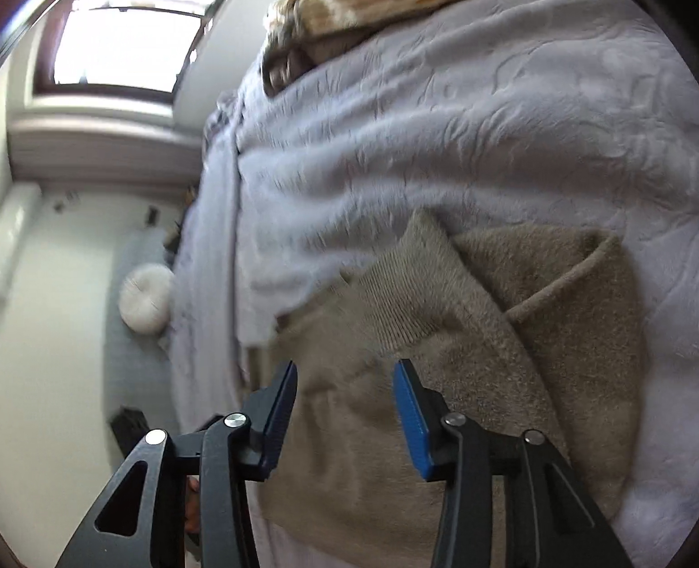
### Are the camera and the point at (317, 103) separated by more than 50 centimetres? Reply YES or NO.
NO

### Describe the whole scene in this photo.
A brown knitted garment lies partly folded on a bed with a pale lavender, quilted-looking cover, and dark gripper fingers reach in from the bottom edge. The view is tilted, with a bright window at the top left and a pale floor with a round white object on the left. Something brown and wooden-looking sits on the bedcover at the top.

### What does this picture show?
It shows a gripper with dark fingers over a brown knitted garment spread on a pale, textured bedcover in a room.

### Camera distance of the point at (232, 451) (cm)?
6.2 centimetres

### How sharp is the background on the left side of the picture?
Soft and blurry

